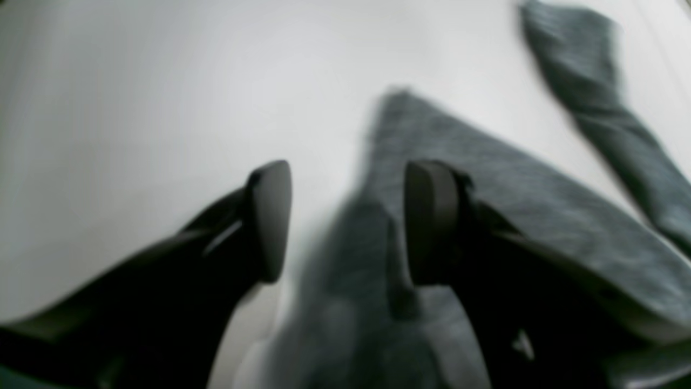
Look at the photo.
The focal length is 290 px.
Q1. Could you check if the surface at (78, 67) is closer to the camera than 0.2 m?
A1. yes

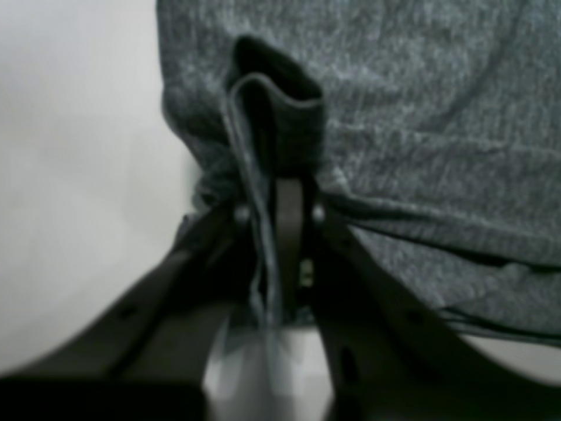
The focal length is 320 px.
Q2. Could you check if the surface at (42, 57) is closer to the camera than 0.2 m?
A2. yes

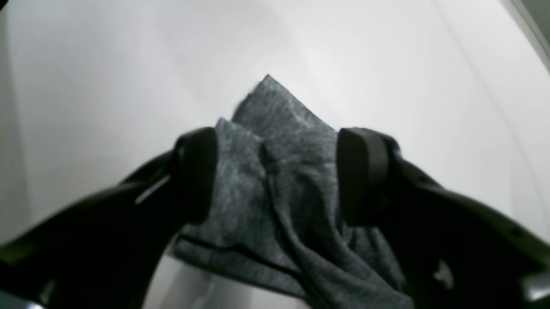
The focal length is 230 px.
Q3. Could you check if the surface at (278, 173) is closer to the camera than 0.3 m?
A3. yes

